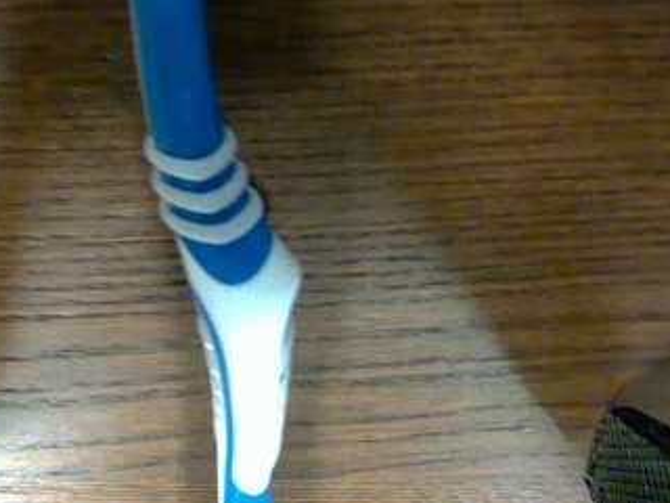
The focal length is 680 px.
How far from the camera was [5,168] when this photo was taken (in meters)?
0.068

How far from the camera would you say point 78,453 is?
9.9cm

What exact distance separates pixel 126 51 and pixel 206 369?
0.045 m

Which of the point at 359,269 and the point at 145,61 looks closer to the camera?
the point at 145,61

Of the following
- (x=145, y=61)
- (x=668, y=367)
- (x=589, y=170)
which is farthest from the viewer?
(x=668, y=367)

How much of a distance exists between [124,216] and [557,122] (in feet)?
0.154

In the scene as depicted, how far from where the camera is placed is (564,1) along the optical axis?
0.062 m

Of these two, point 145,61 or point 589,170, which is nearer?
point 145,61

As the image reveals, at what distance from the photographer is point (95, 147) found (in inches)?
2.66

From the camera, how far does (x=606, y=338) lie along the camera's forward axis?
9.1 cm

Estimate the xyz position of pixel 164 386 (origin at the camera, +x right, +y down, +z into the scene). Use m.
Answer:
(-0.023, 0.018, 0.091)

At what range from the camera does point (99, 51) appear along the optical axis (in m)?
0.061

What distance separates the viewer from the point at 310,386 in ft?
0.305

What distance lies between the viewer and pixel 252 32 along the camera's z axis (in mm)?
62

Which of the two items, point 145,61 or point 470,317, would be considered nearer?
point 145,61

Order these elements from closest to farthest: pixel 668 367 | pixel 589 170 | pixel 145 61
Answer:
pixel 145 61
pixel 589 170
pixel 668 367

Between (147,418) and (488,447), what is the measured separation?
0.050m

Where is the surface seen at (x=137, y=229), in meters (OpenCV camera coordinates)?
(-0.022, -0.002, 0.075)

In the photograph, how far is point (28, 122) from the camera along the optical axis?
6.5cm

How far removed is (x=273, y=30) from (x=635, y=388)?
0.231 feet

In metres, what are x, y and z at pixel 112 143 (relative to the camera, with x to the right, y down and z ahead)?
(-0.023, -0.011, 0.068)

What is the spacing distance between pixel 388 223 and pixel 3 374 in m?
0.055
